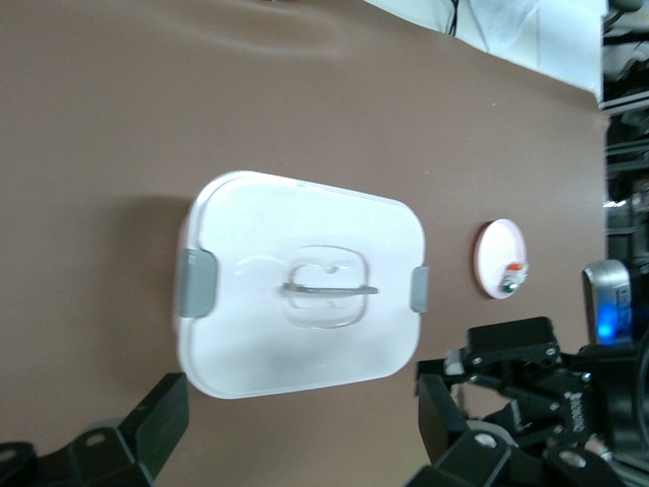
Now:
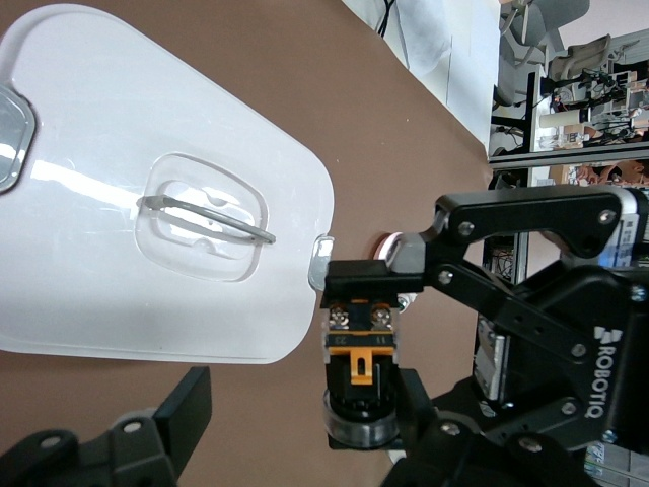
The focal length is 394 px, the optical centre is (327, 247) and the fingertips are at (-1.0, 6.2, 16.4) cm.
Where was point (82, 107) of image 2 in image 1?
[238, 242]
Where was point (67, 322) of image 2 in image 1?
[254, 378]
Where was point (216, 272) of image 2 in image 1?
[338, 319]
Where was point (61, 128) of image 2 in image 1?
[230, 261]
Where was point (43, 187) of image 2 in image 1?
[227, 301]
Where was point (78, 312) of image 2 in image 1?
[259, 371]
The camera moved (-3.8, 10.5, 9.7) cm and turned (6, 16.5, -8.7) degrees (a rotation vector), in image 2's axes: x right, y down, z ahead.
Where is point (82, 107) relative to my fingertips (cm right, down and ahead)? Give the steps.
Same point in image 1: (238, 242)
Lens distortion: small
Corrected for the turn = (238, 242) rotated by (-6, -16.5, 8.7) degrees = (105, 261)
Disparity in y = 261 - 107 = 154 px
Pixels from centre = 261 - 247 = 14 px
Depth = (focal length × move down - pixels from centre × move ahead) / disparity = (394 × 10.5 - 14 × 9.7) / 154 = (4137 - 135.8) / 154 = 4001.2 / 154 = 26.0 cm
Right of the camera ≈ -16.4 cm
Down from the camera ≈ -9.4 cm
Offset = (right, down, depth) - fingertips = (-16.4, -9.4, 26.0) - (-1.0, 6.2, 16.4) = (-15.4, -15.6, 9.6) cm
Would the fingertips close on that exact spot? no
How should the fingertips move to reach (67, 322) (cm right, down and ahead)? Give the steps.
Same point in image 1: (254, 378)
Lens distortion: small
Corrected for the turn = (254, 378) rotated by (-6, -16.5, 8.7) degrees = (94, 420)
Disparity in y = 420 - 322 = 98 px
Pixels from centre = 420 - 247 = 173 px
Depth = (focal length × move down - pixels from centre × move ahead) / disparity = (394 × 10.5 - 173 × 9.7) / 98 = (4137 - 1678.1) / 98 = 2458.9 / 98 = 25.1 cm
Right of the camera ≈ -16.8 cm
Down from the camera ≈ 4.8 cm
Offset = (right, down, depth) - fingertips = (-16.8, 4.8, 25.1) - (-1.0, 6.2, 16.4) = (-15.8, -1.4, 8.7) cm
Would the fingertips close on that exact spot? no
